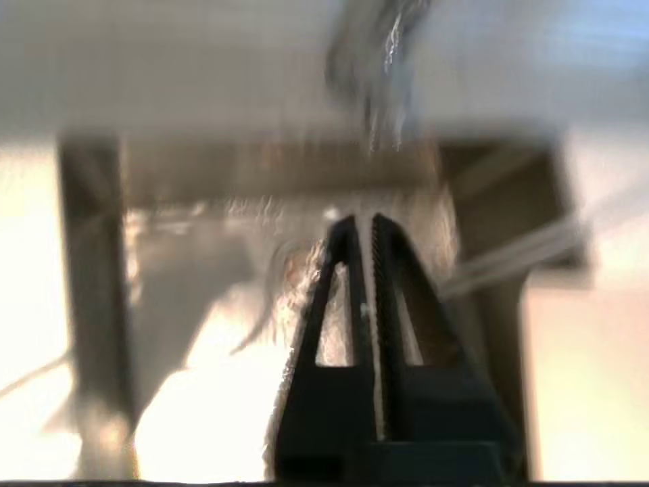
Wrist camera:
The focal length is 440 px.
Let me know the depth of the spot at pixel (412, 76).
roughly 479 millimetres

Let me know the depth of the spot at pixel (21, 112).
roughly 339 millimetres

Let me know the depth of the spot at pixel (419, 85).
roughly 481 millimetres

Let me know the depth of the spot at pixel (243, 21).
roughly 403 millimetres

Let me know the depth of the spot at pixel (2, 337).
roughly 309 millimetres

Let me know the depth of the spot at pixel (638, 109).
roughly 542 millimetres

